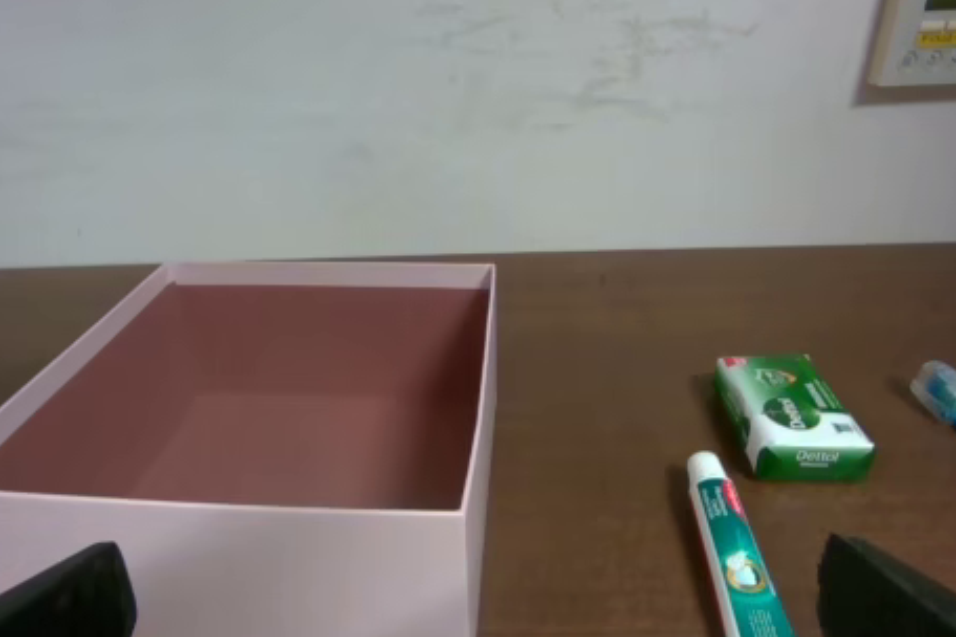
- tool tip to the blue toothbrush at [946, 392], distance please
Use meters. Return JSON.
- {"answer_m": 0.409}
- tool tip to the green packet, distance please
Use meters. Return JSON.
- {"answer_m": 0.302}
